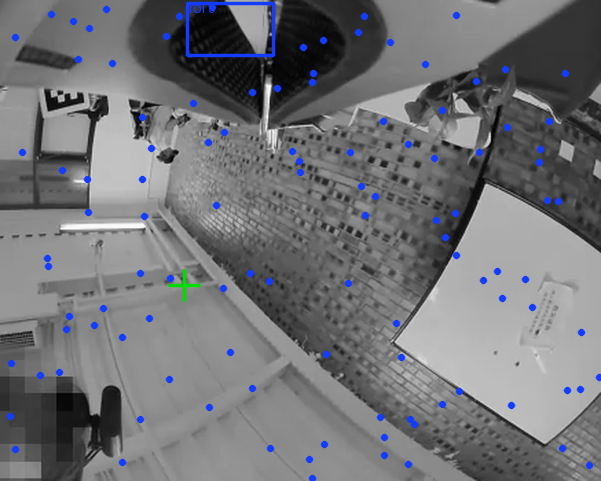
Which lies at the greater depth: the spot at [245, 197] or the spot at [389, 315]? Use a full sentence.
Between the spot at [245, 197] and the spot at [389, 315], the greater distance from the camera belongs to the spot at [245, 197].
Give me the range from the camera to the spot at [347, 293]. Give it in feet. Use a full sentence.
The camera is separated from the spot at [347, 293] by 5.2 ft.
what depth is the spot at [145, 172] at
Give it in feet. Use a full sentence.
From the lens, the spot at [145, 172] is about 10.7 ft away.
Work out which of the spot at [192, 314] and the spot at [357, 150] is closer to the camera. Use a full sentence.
Between the spot at [192, 314] and the spot at [357, 150], the one closer to the camera is the spot at [357, 150].
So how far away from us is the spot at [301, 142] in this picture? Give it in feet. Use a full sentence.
From the viewpoint of this photo, the spot at [301, 142] is 5.6 ft away.
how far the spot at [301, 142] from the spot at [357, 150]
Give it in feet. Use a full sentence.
The estimated distance from the spot at [357, 150] to the spot at [301, 142] is 1.7 ft.
